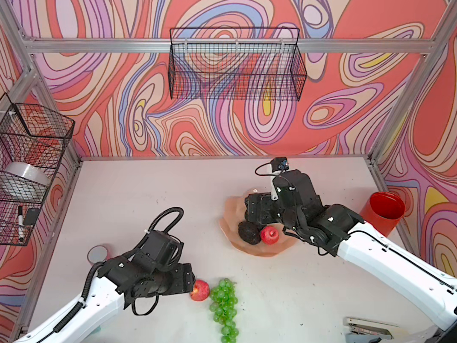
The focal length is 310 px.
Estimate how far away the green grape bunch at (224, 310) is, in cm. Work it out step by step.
Opposite edges: (224, 278), (224, 342)
Actual size ≈ 15.9 cm
Size in pixels = 342 - 278 = 64 px
Distance = focal length * actual size / size in pixels = 310 * 15.9 / 64 = 77.0 cm
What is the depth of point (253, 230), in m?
0.946
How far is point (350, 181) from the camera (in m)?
1.178
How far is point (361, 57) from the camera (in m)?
0.984
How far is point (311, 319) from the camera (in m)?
0.851
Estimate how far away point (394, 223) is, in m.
0.931
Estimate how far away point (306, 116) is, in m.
1.158
